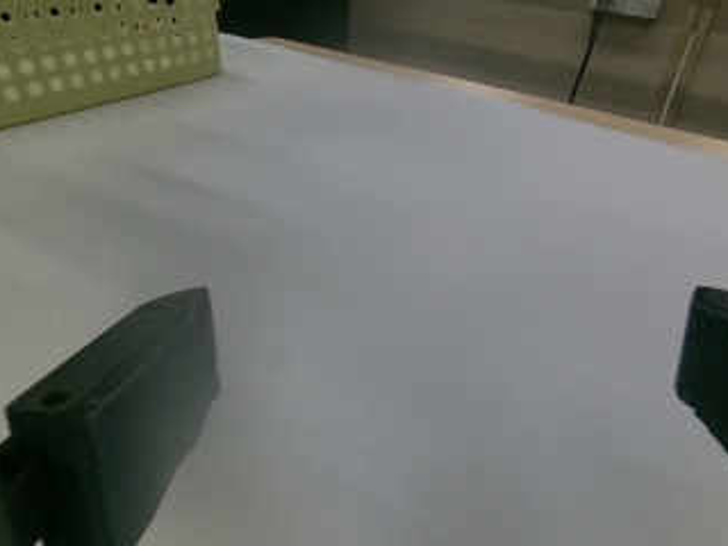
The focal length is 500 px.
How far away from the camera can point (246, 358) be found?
0.639ft

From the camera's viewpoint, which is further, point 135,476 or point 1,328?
point 1,328

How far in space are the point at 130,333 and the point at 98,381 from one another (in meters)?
0.013

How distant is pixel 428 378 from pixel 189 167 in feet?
0.739

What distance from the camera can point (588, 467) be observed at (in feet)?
0.506

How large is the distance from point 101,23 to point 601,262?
15.69 inches

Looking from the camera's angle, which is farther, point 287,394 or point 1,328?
point 1,328

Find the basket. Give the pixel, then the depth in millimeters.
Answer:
[60,55], 379 millimeters

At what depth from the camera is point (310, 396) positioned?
0.179m

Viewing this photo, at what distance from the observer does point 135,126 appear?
0.384 meters

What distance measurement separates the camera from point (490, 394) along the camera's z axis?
0.585 ft

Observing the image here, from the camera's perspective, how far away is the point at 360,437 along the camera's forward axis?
16.6cm

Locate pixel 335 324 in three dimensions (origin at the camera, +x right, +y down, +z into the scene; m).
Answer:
(-0.011, 0.021, 0.207)

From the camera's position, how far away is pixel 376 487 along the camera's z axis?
0.498 ft

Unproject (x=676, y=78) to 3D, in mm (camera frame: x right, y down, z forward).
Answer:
(819, -510, 1226)

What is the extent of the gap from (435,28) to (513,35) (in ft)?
0.823

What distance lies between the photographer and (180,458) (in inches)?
3.17
